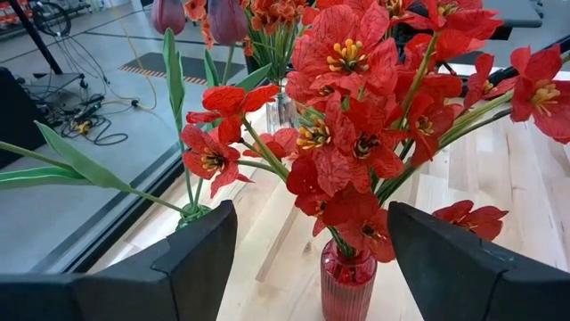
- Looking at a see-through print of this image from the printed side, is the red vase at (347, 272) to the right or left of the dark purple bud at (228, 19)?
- Right.
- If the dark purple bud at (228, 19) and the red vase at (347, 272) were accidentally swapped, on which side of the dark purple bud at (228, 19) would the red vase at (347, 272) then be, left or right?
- Left.
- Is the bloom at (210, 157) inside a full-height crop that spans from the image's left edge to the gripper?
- Yes.
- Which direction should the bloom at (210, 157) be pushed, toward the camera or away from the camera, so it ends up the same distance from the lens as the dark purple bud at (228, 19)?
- Away from the camera.
